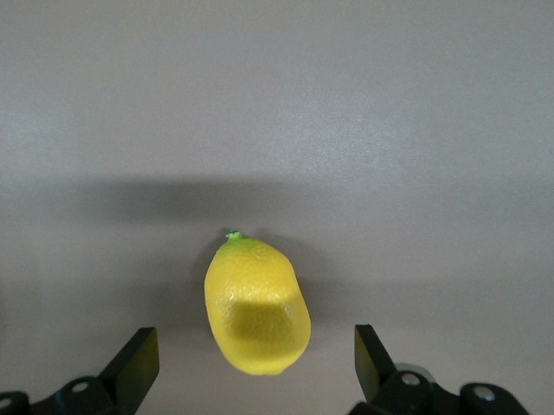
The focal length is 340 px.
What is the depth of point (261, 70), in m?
0.225
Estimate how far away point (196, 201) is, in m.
0.235
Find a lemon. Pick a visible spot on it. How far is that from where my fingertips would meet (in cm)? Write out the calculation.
Where the fingertips would meet: at (257, 330), depth ≈ 16.4 cm
Lemon: at (258, 317), depth ≈ 18.2 cm
Forward = object depth − fingertip depth = 18.2 − 16.4 = 1.8 cm
Right of the fingertips ≈ 0.0 cm
Down from the fingertips ≈ -0.1 cm
Straight-line distance = √(forward² + right² + down²) = √(1.8² + 0.0² + (-0.1)²) = 1.8 cm
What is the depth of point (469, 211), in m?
0.238
